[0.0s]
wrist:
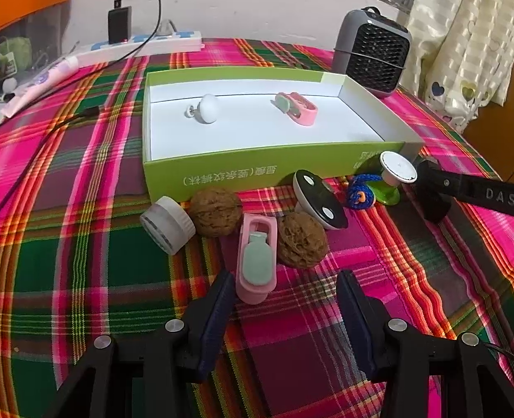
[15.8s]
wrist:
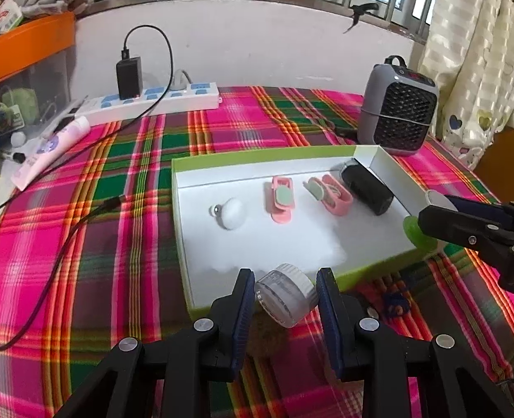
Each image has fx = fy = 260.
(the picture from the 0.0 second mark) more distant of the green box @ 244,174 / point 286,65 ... point 286,65
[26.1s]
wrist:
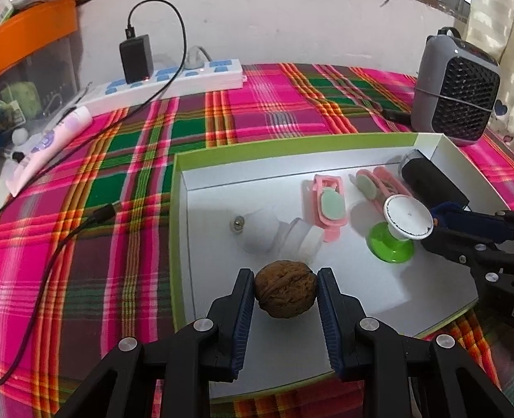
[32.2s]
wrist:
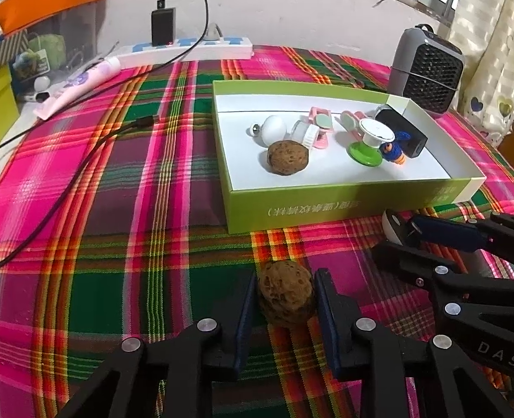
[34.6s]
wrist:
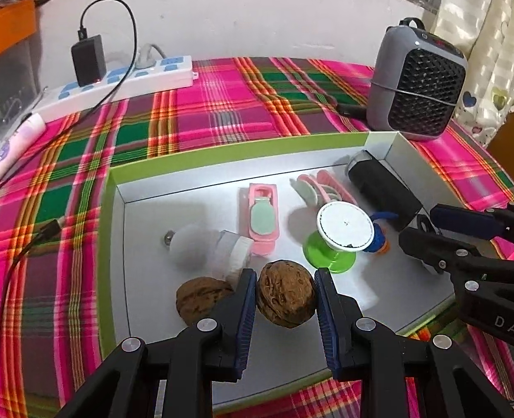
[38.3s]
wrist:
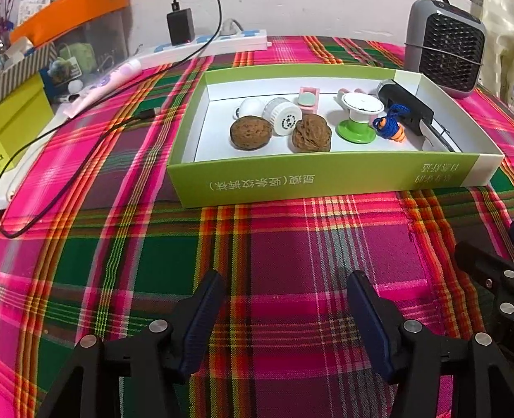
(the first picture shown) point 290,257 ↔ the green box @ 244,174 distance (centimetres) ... 6
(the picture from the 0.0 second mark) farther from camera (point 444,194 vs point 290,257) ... point 444,194
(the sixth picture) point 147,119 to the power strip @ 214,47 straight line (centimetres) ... 21
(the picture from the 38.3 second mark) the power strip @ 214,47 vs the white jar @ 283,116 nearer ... white jar
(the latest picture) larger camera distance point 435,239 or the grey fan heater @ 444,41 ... grey fan heater @ 444,41
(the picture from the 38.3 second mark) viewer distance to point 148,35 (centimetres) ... 48
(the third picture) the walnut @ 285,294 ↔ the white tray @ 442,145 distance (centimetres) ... 21
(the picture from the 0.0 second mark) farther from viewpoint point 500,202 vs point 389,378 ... point 500,202
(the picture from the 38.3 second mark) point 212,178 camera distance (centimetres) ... 14
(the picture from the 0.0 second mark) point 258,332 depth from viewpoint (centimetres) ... 11
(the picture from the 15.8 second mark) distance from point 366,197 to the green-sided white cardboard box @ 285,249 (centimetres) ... 10
